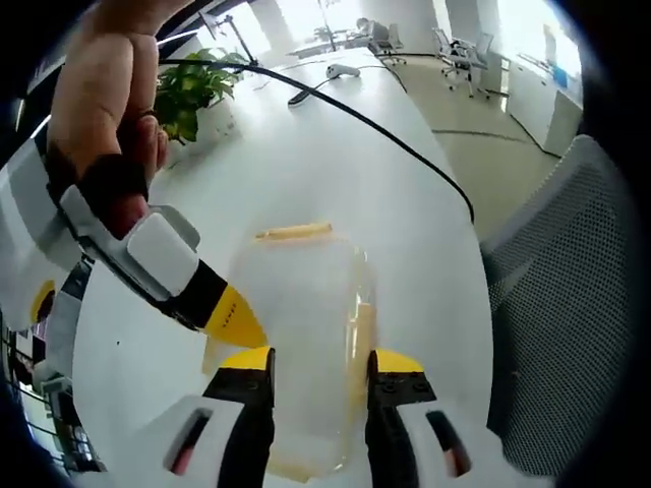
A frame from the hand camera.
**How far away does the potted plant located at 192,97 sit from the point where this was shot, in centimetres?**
35.5

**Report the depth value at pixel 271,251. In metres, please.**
0.259

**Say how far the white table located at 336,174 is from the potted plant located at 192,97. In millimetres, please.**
439

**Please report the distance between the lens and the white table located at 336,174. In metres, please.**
0.300

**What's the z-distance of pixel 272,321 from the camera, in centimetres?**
21.4

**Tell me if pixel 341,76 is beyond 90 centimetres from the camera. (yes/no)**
No.

